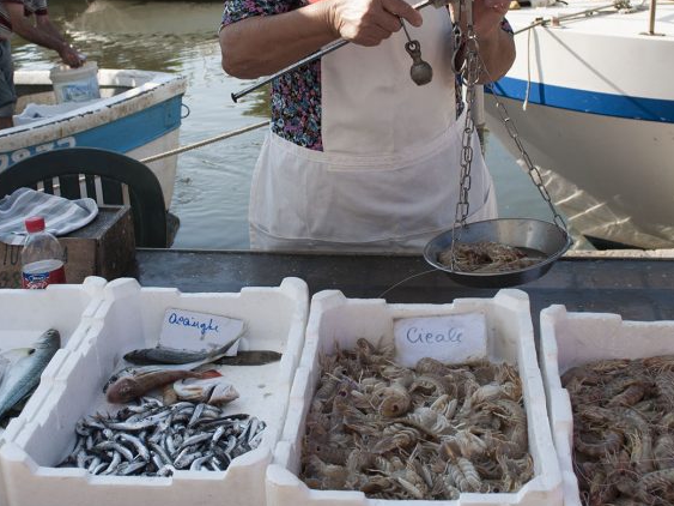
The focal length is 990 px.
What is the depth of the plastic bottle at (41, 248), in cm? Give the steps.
Endpoints: (42, 216), (41, 289)
True span ≈ 19.8 cm
Span in pixels = √((42 - 41)² + (289 - 216)²) = 73 px
Depth = focal length · true span / span in pixels = 990 · 19.8 / 73 = 268.5 cm
